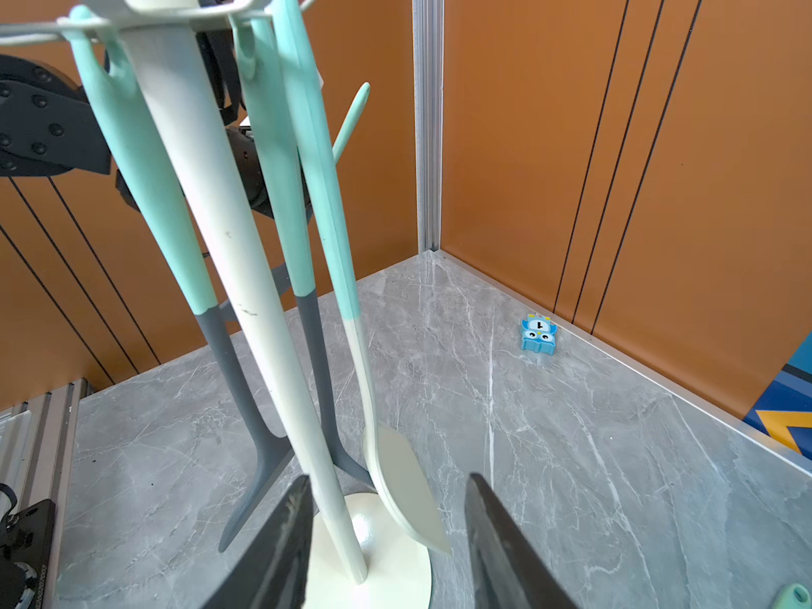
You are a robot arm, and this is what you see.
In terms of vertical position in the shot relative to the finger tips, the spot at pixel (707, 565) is further down.
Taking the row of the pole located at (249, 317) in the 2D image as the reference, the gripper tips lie below it.
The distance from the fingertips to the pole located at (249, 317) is 85 mm.
